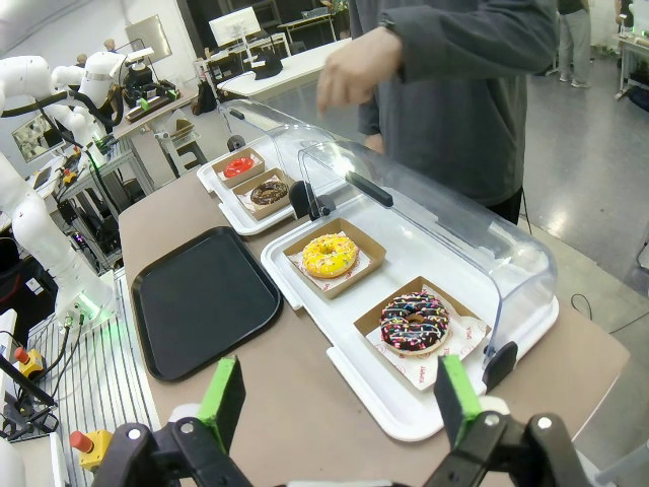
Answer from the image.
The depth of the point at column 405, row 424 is 0.389 m.
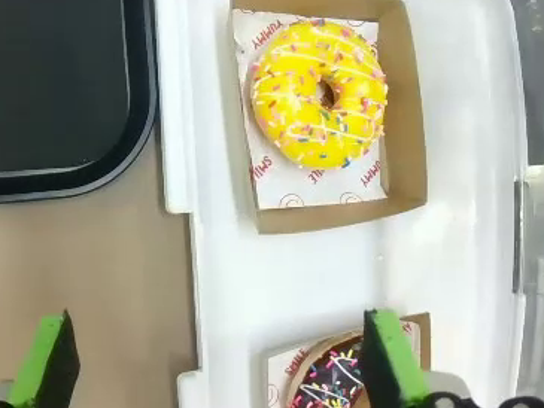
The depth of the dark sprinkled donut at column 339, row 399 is 0.327 m.
